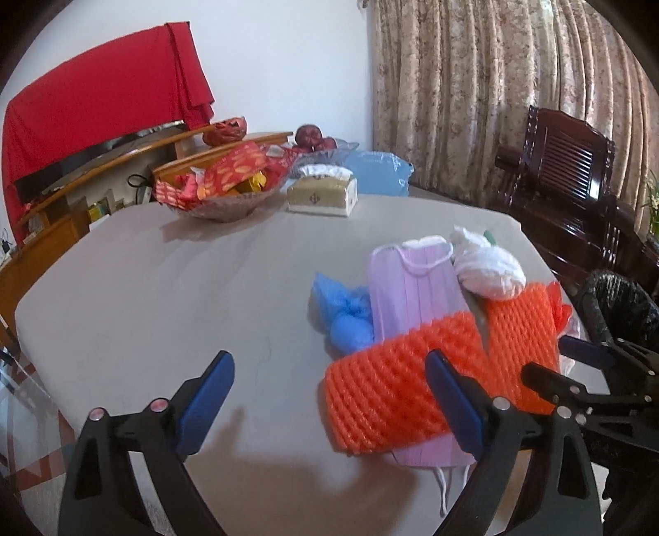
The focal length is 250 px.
more distant: pixel (281, 121) or pixel (394, 156): pixel (281, 121)
camera depth of pixel (491, 177) (cm): 157.0
pixel (383, 242) camera depth (cm): 37.4
pixel (525, 138) distance from viewpoint (cm): 108.5
